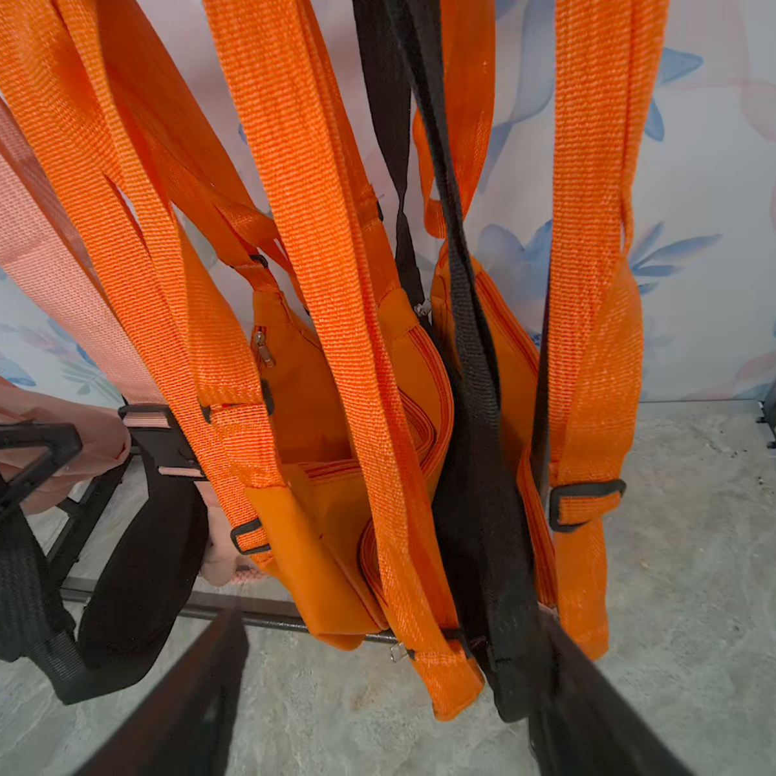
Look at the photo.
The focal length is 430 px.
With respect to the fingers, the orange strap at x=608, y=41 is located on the right.
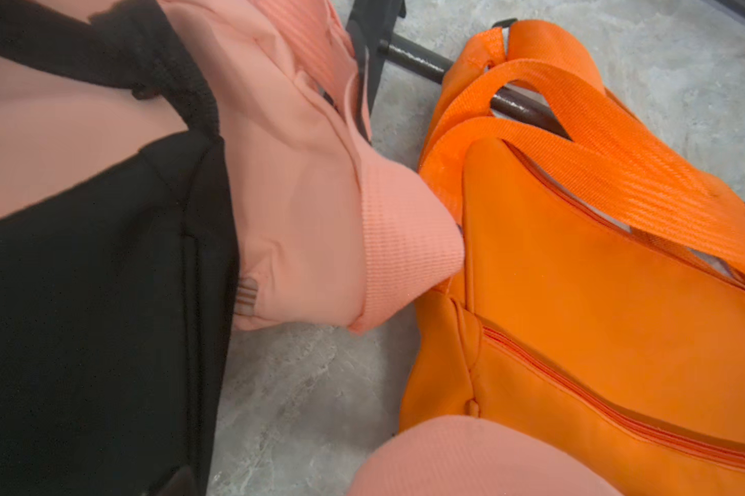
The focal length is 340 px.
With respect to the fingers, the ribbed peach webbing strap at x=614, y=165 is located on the right.
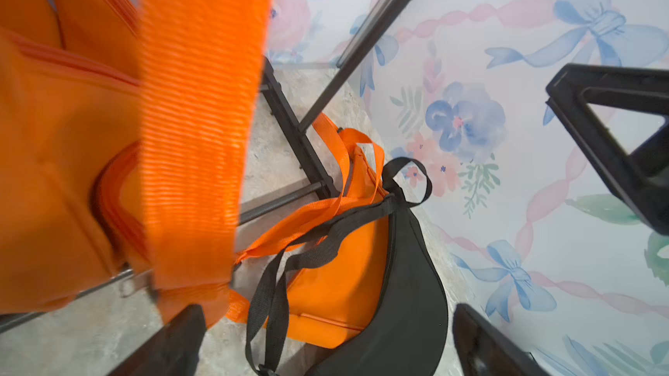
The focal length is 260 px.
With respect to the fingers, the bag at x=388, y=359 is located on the right.
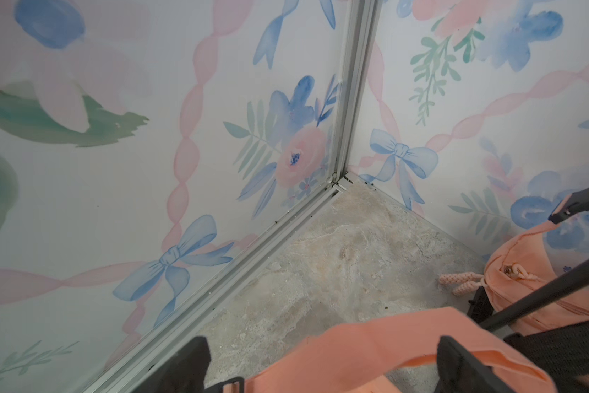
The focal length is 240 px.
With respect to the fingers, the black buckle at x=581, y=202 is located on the right.
